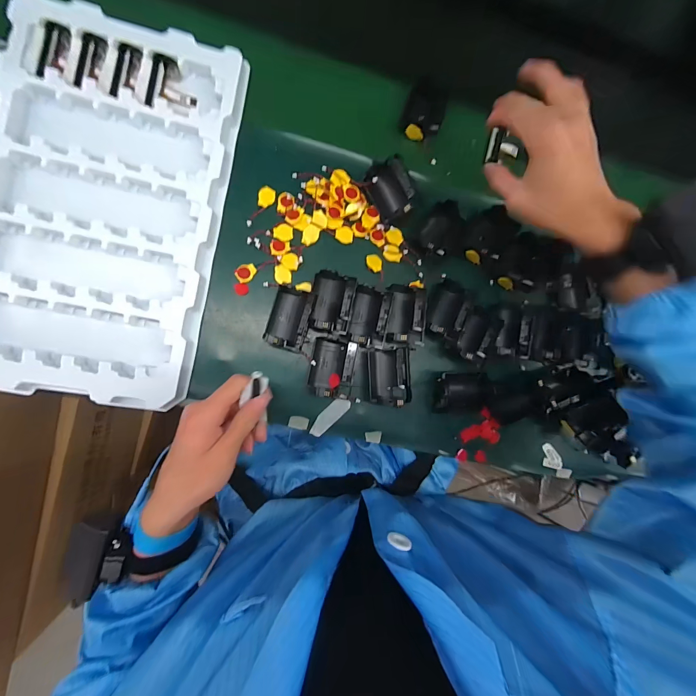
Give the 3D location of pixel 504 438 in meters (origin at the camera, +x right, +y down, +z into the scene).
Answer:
(0.216, 0.125, 0.455)

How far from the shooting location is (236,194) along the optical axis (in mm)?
406

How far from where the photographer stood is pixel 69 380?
14.04 inches

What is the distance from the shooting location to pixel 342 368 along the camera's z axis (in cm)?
40.7

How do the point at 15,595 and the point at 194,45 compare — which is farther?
the point at 15,595

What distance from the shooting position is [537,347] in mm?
465

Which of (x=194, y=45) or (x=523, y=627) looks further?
(x=194, y=45)

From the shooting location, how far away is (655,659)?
19.3 centimetres

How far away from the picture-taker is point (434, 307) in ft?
1.44

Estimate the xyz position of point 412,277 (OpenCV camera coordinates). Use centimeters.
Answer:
(8.5, -9.4, 43.8)

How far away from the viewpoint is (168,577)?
0.984ft

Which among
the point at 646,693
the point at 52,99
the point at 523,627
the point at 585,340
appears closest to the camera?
the point at 646,693

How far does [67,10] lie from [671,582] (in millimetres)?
758

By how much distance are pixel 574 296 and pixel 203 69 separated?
555mm

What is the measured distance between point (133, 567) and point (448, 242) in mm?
499

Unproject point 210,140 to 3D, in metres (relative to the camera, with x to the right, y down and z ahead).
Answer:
(-0.161, -0.243, 0.387)

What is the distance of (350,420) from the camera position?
0.43m

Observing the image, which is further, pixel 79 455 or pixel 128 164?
pixel 79 455

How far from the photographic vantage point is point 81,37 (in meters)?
0.37

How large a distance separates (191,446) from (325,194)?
0.33 meters

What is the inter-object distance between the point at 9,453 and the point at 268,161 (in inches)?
21.17

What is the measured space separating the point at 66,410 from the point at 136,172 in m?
0.43

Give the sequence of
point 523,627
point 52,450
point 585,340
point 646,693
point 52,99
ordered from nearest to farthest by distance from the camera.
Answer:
1. point 646,693
2. point 523,627
3. point 52,99
4. point 585,340
5. point 52,450
